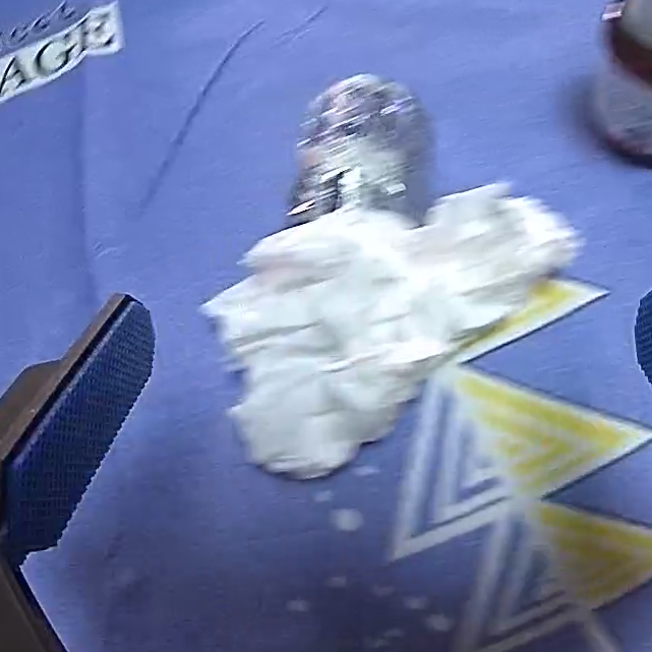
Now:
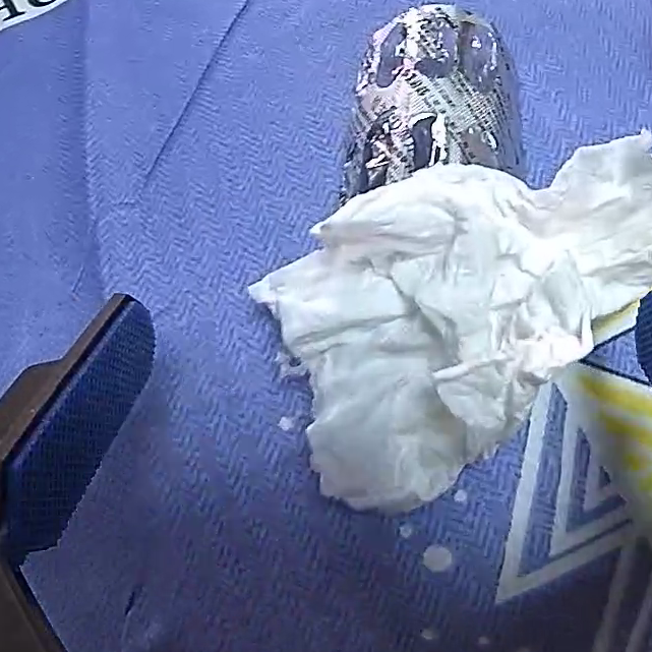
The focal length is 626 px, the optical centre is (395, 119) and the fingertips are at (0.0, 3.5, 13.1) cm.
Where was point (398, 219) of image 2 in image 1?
[302, 251]
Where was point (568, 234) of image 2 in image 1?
[440, 264]
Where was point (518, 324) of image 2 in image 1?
[399, 333]
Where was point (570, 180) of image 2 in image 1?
[440, 221]
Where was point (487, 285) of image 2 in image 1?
[366, 303]
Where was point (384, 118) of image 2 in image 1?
[311, 172]
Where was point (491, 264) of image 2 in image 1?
[369, 287]
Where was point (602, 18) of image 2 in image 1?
[515, 75]
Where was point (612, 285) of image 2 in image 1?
[479, 303]
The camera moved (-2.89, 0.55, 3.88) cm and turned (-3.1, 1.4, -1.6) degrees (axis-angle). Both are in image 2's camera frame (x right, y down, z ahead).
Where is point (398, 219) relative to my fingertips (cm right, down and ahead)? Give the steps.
In image 1: (302, 251)
Lens distortion: small
Corrected for the turn = (302, 251) rotated by (3.1, -1.4, 1.6) degrees = (284, 214)
Shift in x = 284 − 398 = -114 px
Pixels from centre = 284 − 395 = -111 px
Depth = (focal length × move right − pixels from centre × move ahead) / shift = (626 × (-2.89) − (-111) × 3.88) / (-114) = (-1809.14 − (-430.68)) / (-114) = -1378.46 / (-114) = 12.1 cm
Right of the camera = (x − centre x) × depth / focal length = (398 − 395) × 12.1 / 626 = 0.1 cm
Down from the camera = (y − centre y) × depth / focal length = (219 − 119) × 12.1 / 626 = 1.9 cm
From the fingertips = (right, down, depth) − fingertips = (0.1, 1.9, 12.1) − (0.0, 3.5, 13.1) = (0.1, -1.6, -1.0) cm
Between the fingers? maybe
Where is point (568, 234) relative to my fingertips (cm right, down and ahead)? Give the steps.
In image 1: (440, 264)
Lens distortion: small
Corrected for the turn = (440, 264) rotated by (3.1, -1.4, 1.6) degrees = (421, 230)
Shift in x = 421 − 568 = -147 px
Pixels from centre = 421 − 395 = 26 px
Depth = (focal length × move right − pixels from centre × move ahead) / shift = (626 × (-2.89) − 26 × 3.88) / (-147) = (-1809.14 − 100.88) / (-147) = -1910.02 / (-147) = 13.0 cm
Right of the camera ≈ 3.7 cm
Down from the camera ≈ 2.5 cm
From the fingertips = (right, down, depth) − fingertips = (3.7, 2.5, 13.0) − (0.0, 3.5, 13.1) = (3.7, -1.0, -0.1) cm
Between the fingers? maybe
